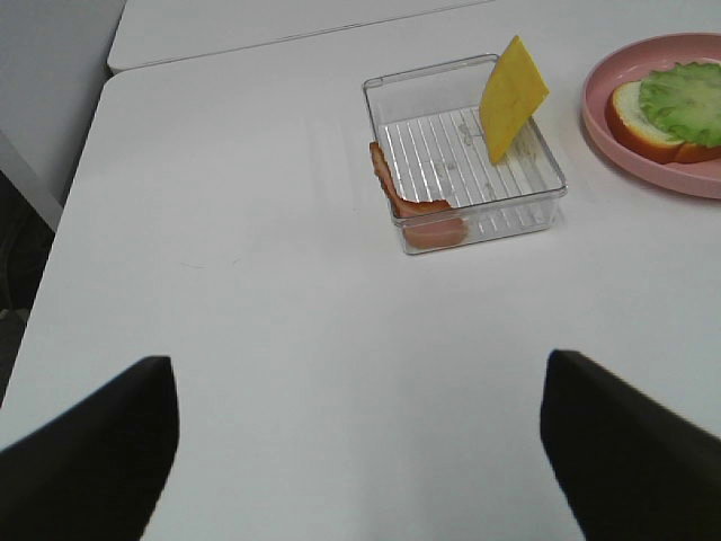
> What's the planar correction from the current tool axis to the bread slice at <626, 121> in millimeters?
right by 235, up by 2
> How far to the side of the end effector does the cheese lie in millimeters?
right by 140
